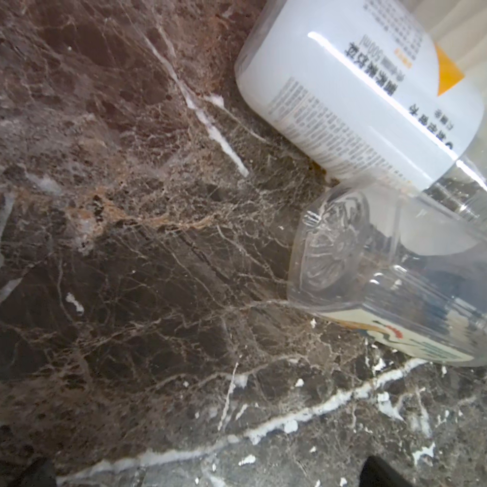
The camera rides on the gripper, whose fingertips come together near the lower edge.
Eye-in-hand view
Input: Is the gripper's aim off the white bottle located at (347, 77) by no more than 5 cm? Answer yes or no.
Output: no
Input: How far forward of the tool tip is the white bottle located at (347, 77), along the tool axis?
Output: Around 0.095 m forward.
